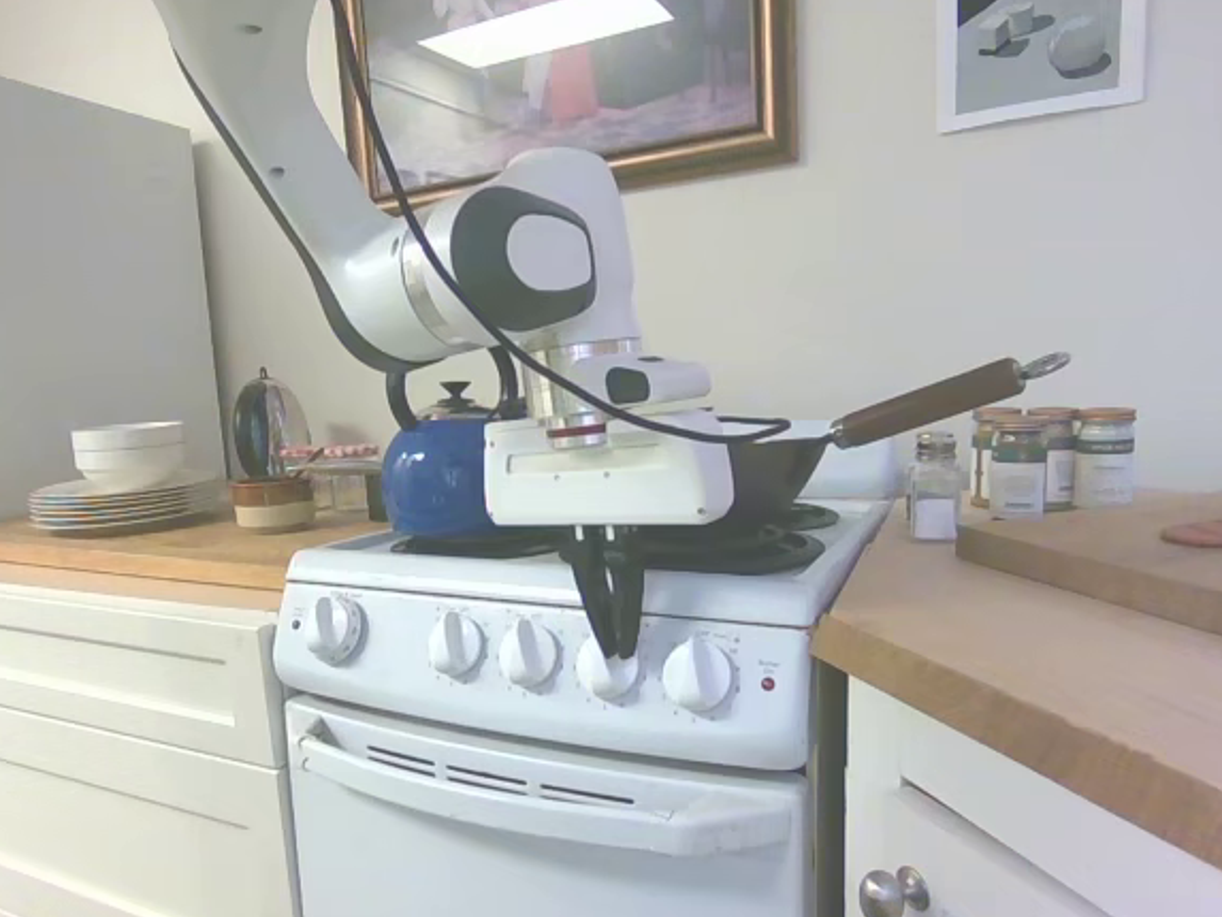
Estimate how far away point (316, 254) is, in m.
0.543
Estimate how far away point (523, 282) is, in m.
0.481
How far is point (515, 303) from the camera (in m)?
0.485
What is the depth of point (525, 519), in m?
0.633
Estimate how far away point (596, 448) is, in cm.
58.2
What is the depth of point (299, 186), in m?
0.517
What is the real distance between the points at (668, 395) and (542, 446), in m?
0.121
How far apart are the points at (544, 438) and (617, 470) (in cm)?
6.6
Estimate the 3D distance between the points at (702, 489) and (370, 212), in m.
0.286
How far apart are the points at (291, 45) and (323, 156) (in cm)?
7.0
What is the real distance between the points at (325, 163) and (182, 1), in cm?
12.5
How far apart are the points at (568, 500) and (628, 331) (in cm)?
12.5
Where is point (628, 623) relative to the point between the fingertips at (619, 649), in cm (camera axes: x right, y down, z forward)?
0.5, -2.1, -1.3
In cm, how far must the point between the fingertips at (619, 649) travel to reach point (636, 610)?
3.2
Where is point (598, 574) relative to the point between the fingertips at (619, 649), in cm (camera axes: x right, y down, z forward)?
-1.6, -5.6, -1.1
